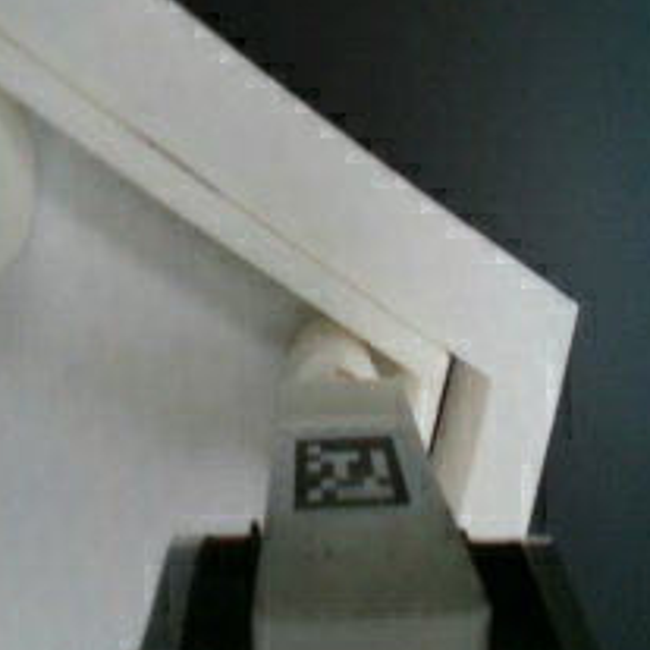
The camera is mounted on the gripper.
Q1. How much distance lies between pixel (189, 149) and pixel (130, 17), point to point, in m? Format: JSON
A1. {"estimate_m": 0.02}

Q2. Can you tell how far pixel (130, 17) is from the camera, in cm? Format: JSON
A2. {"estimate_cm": 12}

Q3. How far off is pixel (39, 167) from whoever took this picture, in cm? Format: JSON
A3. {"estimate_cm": 15}

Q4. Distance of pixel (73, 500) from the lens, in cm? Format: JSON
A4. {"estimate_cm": 16}

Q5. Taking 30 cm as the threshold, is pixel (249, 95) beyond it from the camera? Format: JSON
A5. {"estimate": false}

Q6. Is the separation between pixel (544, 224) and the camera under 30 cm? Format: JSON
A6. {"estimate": true}

